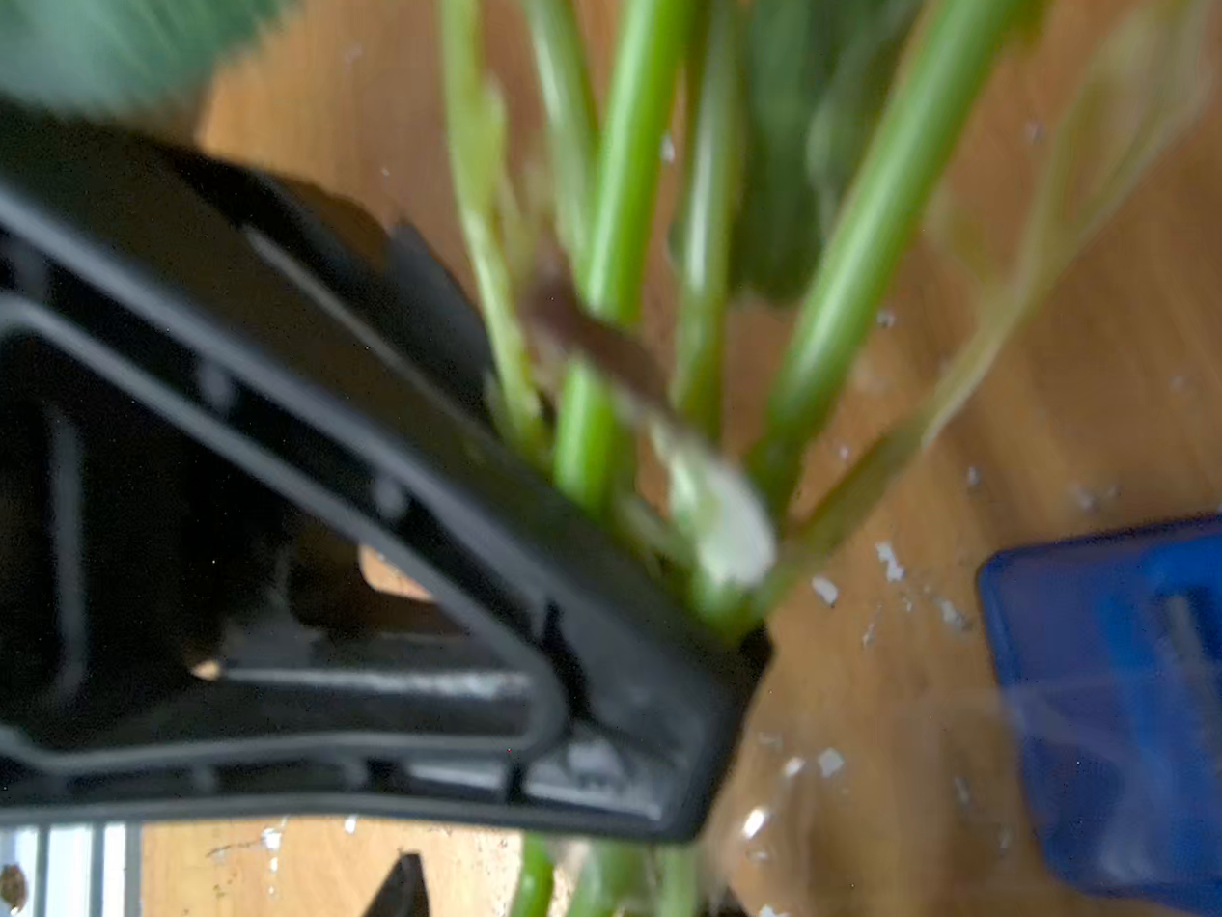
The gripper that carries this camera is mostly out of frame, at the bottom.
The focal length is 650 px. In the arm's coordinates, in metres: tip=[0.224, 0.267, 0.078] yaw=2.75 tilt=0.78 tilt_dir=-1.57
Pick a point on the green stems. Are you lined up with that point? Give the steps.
Green stems: at (627, 245)
Going straight down, the gripper lands at: (533, 888)
Error right in the image ≈ 0.028 m
Error up in the image ≈ 0.058 m
Image right, in the arm's axes = (cos(yaw), sin(yaw)) = (cos(2.75), sin(2.75)) = (-0.924, 0.382)
Image up, in the arm's axes = (-sin(yaw), cos(yaw)) = (-0.382, -0.924)
Move = error right × image right + error up × image up = 0.028 × (-0.924, 0.382) + 0.058 × (-0.382, -0.924) = (-0.048, -0.043) m
Goal = tip + move = (0.224, 0.267) + (-0.048, -0.043) = (0.176, 0.224) m
Distance to move = √((-0.048)² + (-0.043)²) = 0.064 m
Lined up (within 0.02 m)? 0.064 ≥ 0.02, so no
